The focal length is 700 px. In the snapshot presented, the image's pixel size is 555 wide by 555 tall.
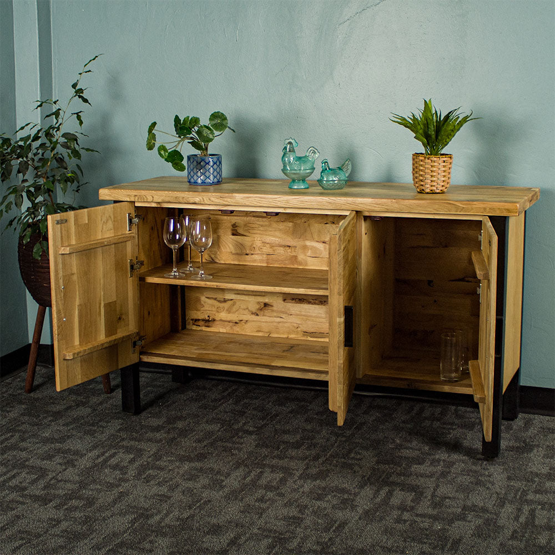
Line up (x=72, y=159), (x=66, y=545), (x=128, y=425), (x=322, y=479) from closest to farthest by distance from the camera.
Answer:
(x=66, y=545) < (x=322, y=479) < (x=128, y=425) < (x=72, y=159)

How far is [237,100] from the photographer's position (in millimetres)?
3225

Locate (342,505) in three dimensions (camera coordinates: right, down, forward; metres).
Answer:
(0.21, 0.74, 2.27)

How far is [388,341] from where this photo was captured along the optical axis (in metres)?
3.09

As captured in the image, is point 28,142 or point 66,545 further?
point 28,142

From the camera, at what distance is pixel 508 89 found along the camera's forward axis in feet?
9.34

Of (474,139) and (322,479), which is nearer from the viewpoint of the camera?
(322,479)

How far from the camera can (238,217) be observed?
324 cm

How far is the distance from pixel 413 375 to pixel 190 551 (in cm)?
115

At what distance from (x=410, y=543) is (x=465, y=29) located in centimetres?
199

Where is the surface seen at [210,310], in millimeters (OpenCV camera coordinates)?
(-323, 159, 3391)

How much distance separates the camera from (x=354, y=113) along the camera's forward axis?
3.07 metres

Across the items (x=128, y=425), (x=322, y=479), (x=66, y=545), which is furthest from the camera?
(x=128, y=425)

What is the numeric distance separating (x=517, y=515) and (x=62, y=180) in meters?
2.31

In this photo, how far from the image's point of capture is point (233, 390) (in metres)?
3.29

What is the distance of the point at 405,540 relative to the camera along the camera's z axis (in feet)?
6.81

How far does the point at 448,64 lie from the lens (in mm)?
2902

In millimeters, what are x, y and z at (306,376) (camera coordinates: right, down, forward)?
(114, 386, 2756)

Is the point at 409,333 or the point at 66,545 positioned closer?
the point at 66,545

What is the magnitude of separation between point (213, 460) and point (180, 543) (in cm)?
52

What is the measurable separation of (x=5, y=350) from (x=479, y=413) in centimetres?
232

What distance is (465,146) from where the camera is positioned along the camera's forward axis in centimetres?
295

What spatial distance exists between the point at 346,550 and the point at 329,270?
86 cm
